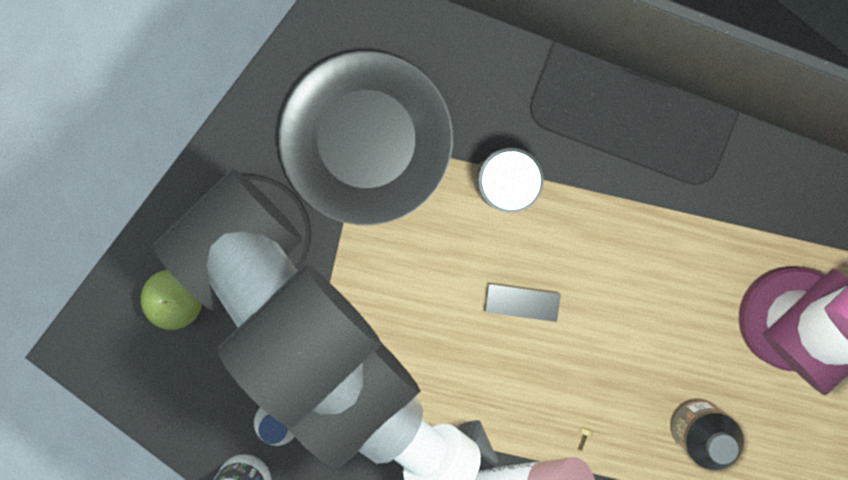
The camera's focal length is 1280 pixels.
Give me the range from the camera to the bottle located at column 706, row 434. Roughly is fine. about 133 centimetres
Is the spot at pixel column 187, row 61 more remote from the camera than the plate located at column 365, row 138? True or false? true
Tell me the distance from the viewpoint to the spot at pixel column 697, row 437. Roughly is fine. about 134 centimetres
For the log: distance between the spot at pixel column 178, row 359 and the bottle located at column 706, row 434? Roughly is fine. about 58 centimetres
